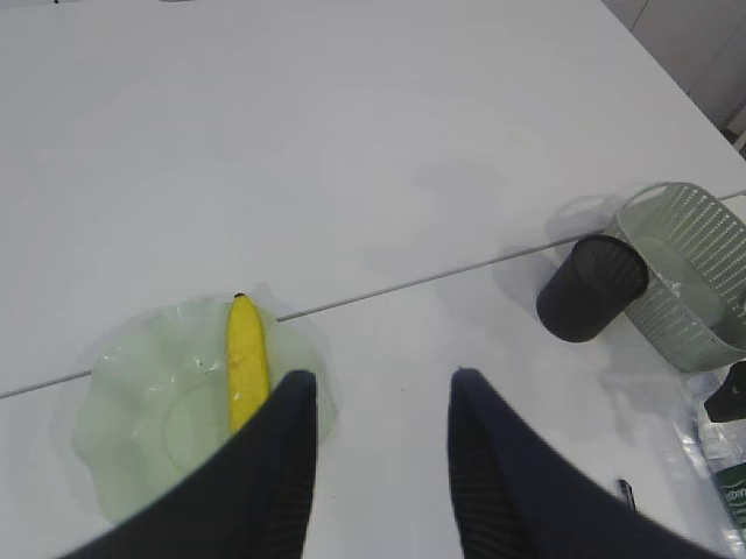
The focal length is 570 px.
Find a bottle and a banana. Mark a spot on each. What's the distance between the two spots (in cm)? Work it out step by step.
Bottle: pixel (727, 466), depth ≈ 60.5 cm
Banana: pixel (245, 360), depth ≈ 54.3 cm
Difference across the image ≈ 50.7 cm
Depth difference = 60.5 − 54.3 = 6.2 cm
Total distance = √(difference across the image² + depth difference²) = √(50.7² + 6.2²) = 51.1 cm
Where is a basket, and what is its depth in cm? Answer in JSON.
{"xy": [688, 281], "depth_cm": 73.6}
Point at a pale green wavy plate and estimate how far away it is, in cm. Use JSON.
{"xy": [128, 431], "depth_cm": 52.3}
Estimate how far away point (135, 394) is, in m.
0.540
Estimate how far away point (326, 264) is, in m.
0.676
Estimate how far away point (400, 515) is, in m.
0.535
